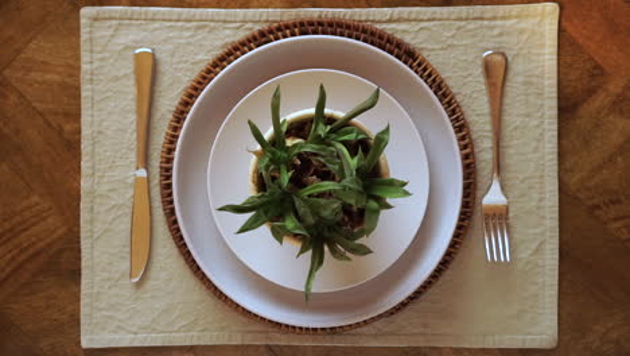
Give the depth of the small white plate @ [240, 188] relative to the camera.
About 85.2 cm
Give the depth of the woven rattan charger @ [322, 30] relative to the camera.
About 87.5 cm
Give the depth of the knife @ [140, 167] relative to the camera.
About 90.6 cm
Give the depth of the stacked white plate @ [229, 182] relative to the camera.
About 85.2 cm
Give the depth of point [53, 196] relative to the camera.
About 93.6 cm
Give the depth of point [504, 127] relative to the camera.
About 90.9 cm
